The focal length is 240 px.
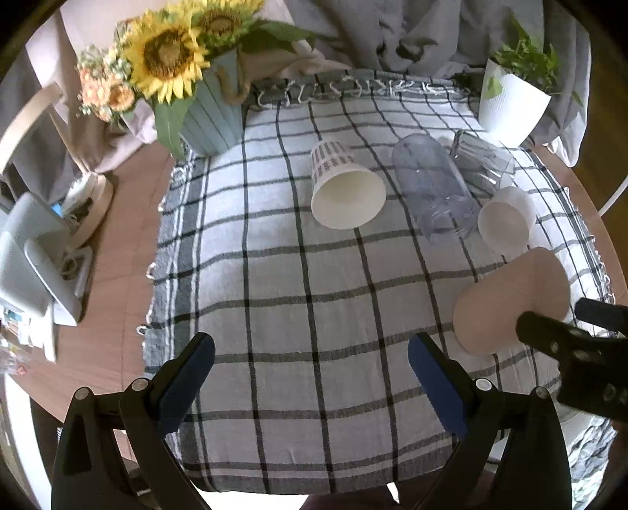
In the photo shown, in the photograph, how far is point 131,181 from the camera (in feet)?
1.177

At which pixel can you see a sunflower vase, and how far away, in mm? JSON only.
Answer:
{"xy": [204, 114], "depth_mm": 258}

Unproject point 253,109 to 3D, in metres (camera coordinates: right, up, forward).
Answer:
(-0.110, 0.298, 0.379)

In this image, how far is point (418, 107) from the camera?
363mm

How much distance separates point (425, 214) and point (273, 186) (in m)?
0.184

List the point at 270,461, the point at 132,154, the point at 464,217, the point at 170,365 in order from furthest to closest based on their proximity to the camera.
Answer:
the point at 132,154 > the point at 464,217 > the point at 270,461 > the point at 170,365

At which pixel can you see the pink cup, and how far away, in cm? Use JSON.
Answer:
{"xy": [510, 302], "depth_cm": 12.2}

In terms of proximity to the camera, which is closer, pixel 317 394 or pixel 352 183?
pixel 317 394

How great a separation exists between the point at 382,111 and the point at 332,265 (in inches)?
12.58

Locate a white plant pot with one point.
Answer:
[510, 106]

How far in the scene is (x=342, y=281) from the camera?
8.96 inches

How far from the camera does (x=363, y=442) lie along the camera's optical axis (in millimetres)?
163

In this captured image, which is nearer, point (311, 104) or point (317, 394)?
point (317, 394)

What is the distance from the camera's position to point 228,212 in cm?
27.8

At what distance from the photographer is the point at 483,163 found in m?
0.227

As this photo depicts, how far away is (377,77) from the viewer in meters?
0.364

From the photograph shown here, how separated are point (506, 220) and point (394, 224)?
131 mm

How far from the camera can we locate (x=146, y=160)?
38.2 centimetres

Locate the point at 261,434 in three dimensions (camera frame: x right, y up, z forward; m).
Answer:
(-0.044, -0.149, 0.172)

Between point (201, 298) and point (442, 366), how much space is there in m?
0.227
